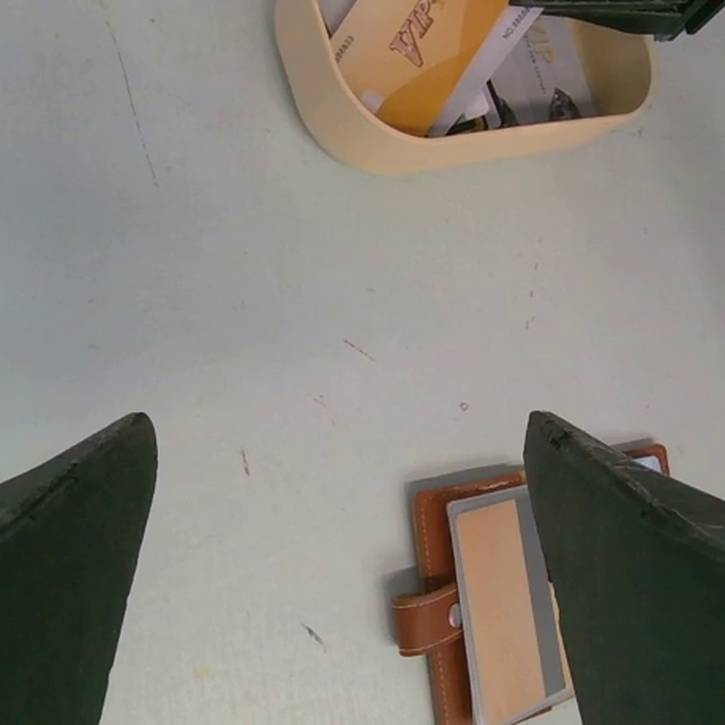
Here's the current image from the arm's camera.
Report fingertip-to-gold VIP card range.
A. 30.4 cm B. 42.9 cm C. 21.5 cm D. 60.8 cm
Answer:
C.
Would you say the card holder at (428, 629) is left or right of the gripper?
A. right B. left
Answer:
A.
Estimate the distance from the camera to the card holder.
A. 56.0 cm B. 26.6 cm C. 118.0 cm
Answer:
B.
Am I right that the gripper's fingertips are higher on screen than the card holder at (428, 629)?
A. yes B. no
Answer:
A.
